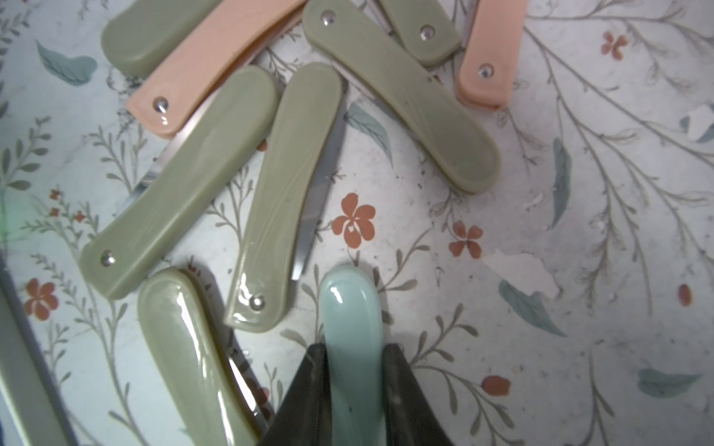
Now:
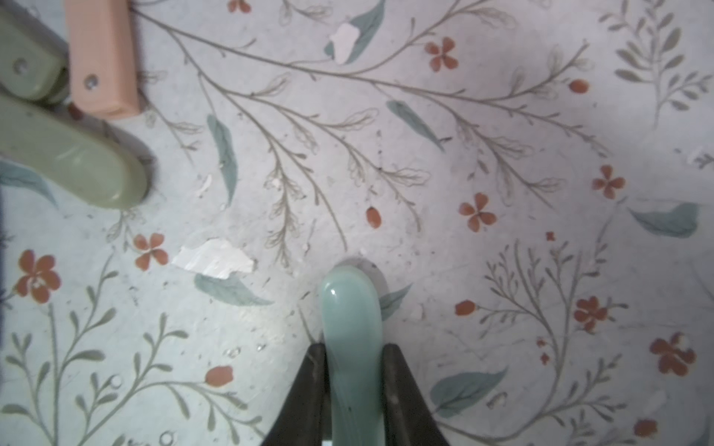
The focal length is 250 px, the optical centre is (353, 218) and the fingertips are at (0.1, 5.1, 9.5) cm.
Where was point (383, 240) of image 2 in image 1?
[688, 321]
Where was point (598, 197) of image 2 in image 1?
out of view
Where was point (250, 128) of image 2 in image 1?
[591, 165]
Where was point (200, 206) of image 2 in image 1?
[524, 218]
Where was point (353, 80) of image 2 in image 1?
[699, 160]
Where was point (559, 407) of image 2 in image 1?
out of view
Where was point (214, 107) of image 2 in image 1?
[563, 132]
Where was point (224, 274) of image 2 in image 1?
[529, 291]
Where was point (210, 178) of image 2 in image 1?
[541, 196]
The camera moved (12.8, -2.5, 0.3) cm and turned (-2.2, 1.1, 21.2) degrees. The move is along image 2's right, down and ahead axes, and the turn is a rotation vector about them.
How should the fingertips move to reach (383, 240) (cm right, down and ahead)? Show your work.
In image 1: (688, 321)
Lens distortion: small
Without the rotation = (688, 321) rotated by (2.2, -1.1, -21.2) degrees = (685, 185)
Shift in x = 685 - 383 = 302 px
Pixels from centre = 685 - 353 = 332 px
Depth = (focal length * move right - pixels from centre * move ahead) / shift = (250 * 12.8 - 332 * 0.3) / 302 = (3200 - 99.6) / 302 = 3100.4 / 302 = 10.3 cm
Right of the camera = (x - centre x) * depth / focal length = (383 - 353) * 10.3 / 250 = 1.2 cm
Down from the camera = (y - centre y) * depth / focal length = (240 - 218) * 10.3 / 250 = 0.9 cm
Offset = (right, down, depth) - fingertips = (1.2, 0.9, 10.3) - (0.1, 5.1, 9.5) = (1.1, -4.2, 0.8) cm
Would the fingertips close on that exact spot? no
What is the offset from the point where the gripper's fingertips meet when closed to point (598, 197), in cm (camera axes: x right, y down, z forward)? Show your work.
In image 1: out of view, so can't triangulate
Estimated depth ≈ 10.4 cm
Right of the camera = (x - centre x) * depth / focal length = (598 - 353) * 10.4 / 250 = 10.2 cm
Down from the camera = (y - centre y) * depth / focal length = (197 - 218) * 10.4 / 250 = -0.9 cm
Offset = (right, down, depth) - fingertips = (10.2, -0.9, 10.4) - (0.1, 5.1, 9.5) = (10.1, -6.0, 0.9) cm
Would the fingertips close on that exact spot? no
